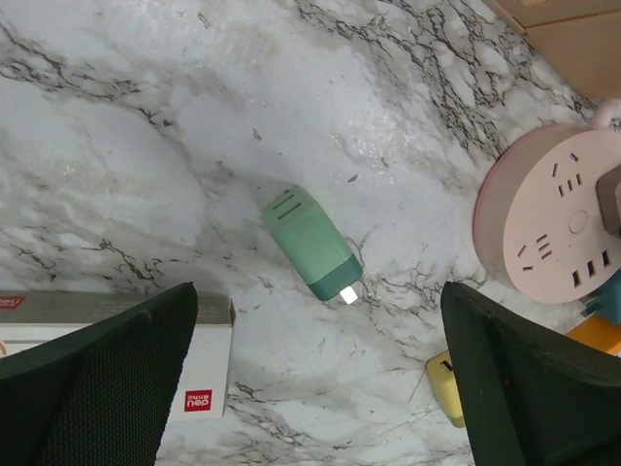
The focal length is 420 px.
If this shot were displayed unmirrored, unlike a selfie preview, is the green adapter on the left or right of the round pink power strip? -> Left.
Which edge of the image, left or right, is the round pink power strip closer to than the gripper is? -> Right.
